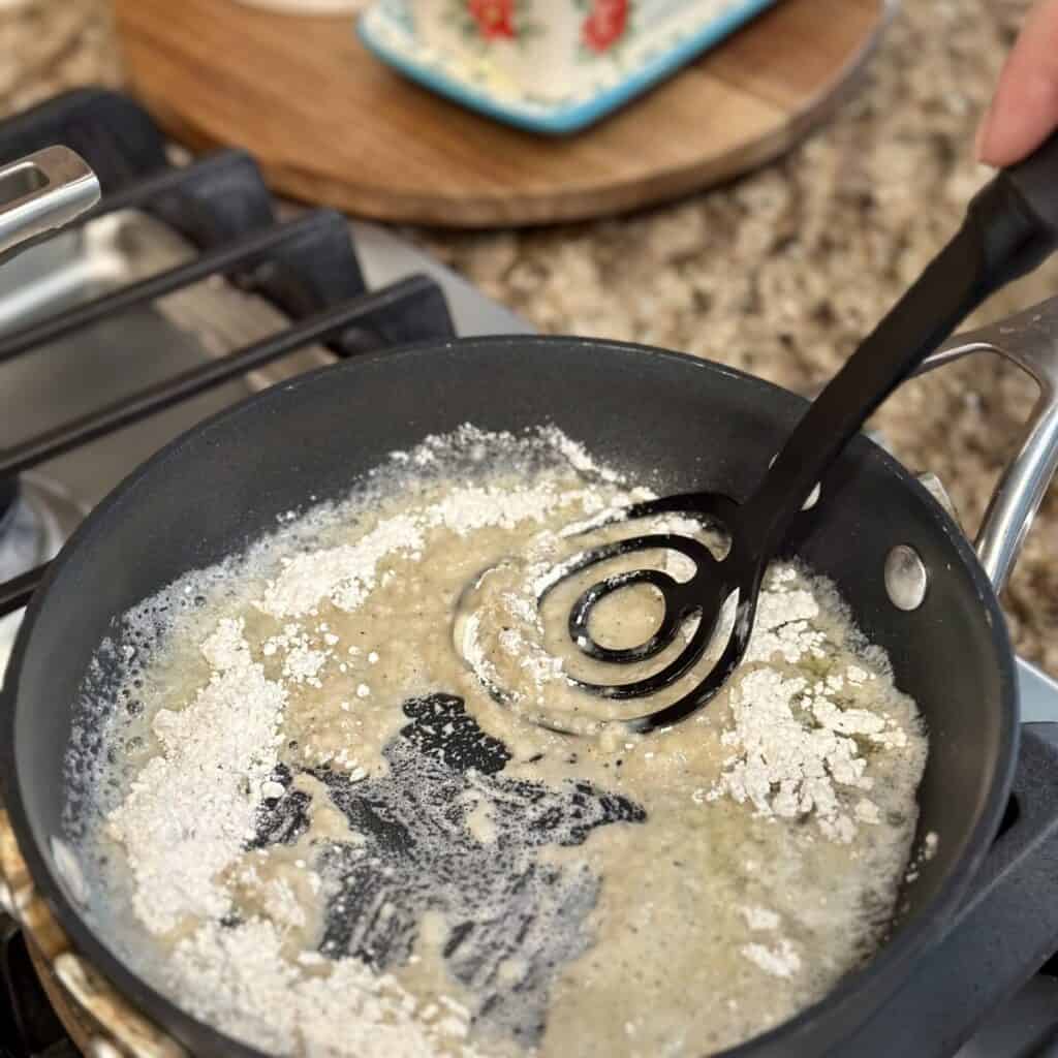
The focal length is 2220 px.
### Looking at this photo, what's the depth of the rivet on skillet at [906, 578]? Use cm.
Looks like 57.0 cm.

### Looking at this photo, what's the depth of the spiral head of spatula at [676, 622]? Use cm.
Looks like 59.0 cm.

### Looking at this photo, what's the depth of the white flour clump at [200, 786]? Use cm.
Looks like 55.6 cm.

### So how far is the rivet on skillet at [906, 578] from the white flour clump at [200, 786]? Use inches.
They're about 7.4 in apart.

